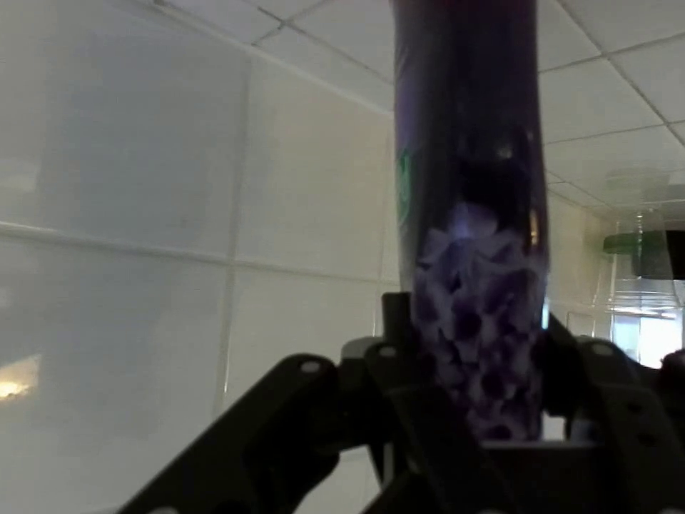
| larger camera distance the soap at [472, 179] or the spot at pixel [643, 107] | The spot at pixel [643, 107]. |
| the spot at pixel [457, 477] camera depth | 77 mm. |
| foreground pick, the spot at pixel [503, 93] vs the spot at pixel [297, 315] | The spot at pixel [503, 93]. |
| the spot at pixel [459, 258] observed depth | 123 mm. |
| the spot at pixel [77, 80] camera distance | 223 mm. |
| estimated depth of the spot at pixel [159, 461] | 246 mm. |
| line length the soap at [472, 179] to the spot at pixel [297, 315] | 196 mm. |
